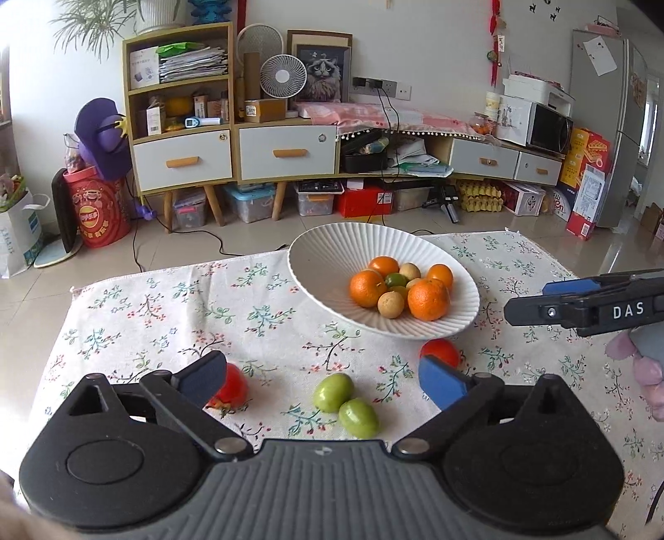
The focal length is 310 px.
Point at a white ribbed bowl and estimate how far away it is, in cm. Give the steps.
Position in the image: (326, 256)
Endpoints: (289, 248), (478, 311)
Size in the image = √((478 - 289)² + (311 - 248)²) = 199 px
True size ≈ 20.4 cm
Distance from the camera = focal length · true size / size in the image = 310 · 20.4 / 199 = 31.8 cm
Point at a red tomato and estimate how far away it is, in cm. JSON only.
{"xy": [446, 349], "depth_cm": 24.7}
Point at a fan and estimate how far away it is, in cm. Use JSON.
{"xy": [284, 72], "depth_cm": 95.6}
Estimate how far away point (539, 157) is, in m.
1.309
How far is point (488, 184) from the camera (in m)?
1.415
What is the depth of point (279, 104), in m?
0.976
